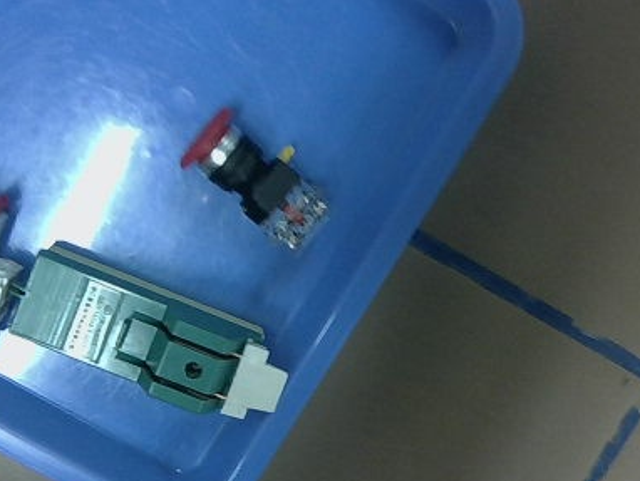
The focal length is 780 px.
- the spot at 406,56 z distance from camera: 0.41 m
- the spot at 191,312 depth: 0.39 m
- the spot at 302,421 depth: 0.43 m
